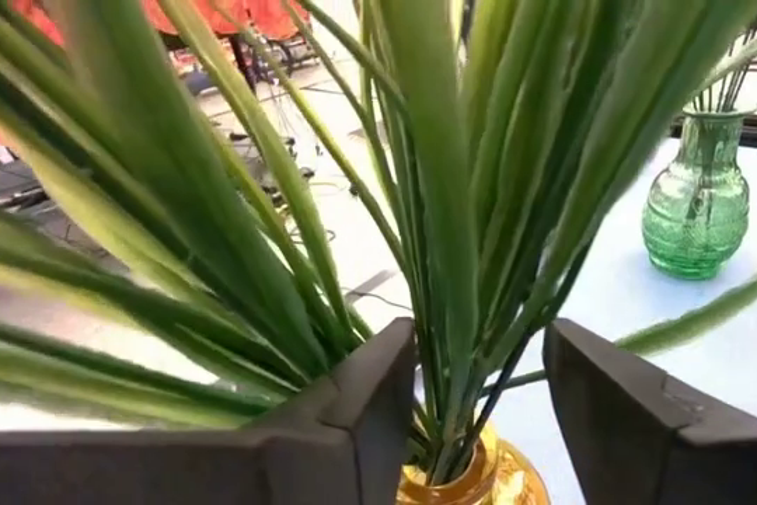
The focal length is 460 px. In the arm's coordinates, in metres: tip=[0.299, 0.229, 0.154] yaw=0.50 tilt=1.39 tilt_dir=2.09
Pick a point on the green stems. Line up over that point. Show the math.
Green stems: at (443, 253)
Where the gripper would land: (482, 336)
Error right in the image ≈ -0.005 m
Error up in the image ≈ -0.007 m, ignoring height (the point only appears above the landing spot because of the viewpoint)
Image right, in the arm's axes = (cos(yaw), sin(yaw)) = (cos(0.50), sin(0.50)) = (0.878, 0.479)
Image up, in the arm's axes = (-sin(yaw), cos(yaw)) = (-0.479, 0.878)
Move = error right × image right + error up × image up = -0.005 × (0.878, 0.479) + (-0.007) × (-0.479, 0.878) = (-0.001, -0.009) m
New position = tip + move = (0.299, 0.229) + (-0.001, -0.009) = (0.298, 0.220) m
Distance to move = √((-0.001)² + (-0.009)²) = 0.009 m
Lined up already (within 0.02 m)? 0.009 < 0.02, so yes
